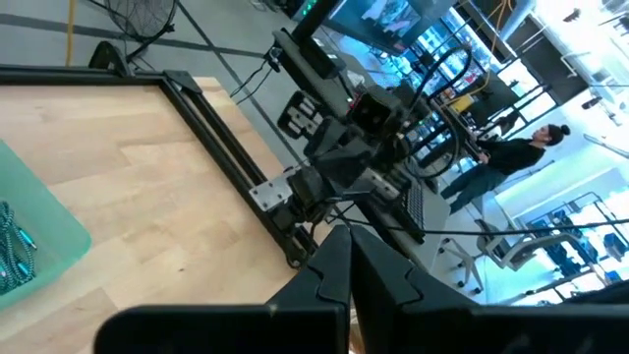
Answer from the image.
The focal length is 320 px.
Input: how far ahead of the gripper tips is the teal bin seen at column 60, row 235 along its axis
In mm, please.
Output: 196 millimeters
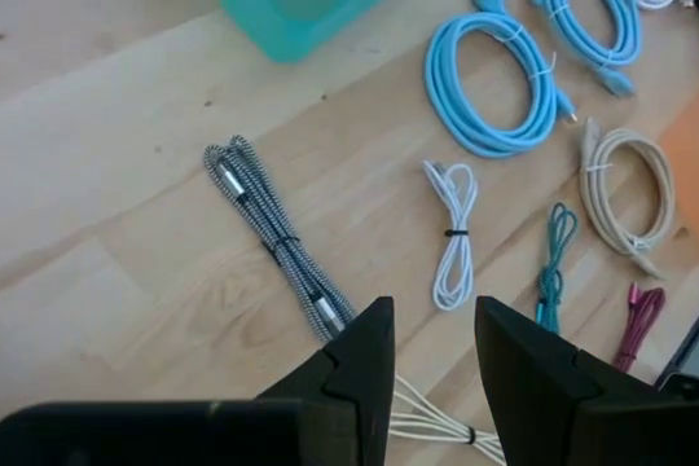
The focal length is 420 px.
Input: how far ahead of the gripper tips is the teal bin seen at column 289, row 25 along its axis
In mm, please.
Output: 259 millimeters
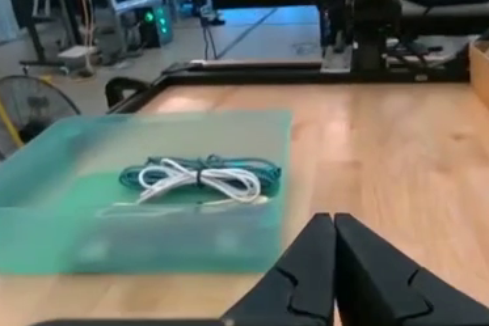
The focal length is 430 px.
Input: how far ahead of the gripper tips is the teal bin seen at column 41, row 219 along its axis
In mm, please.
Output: 170 millimeters
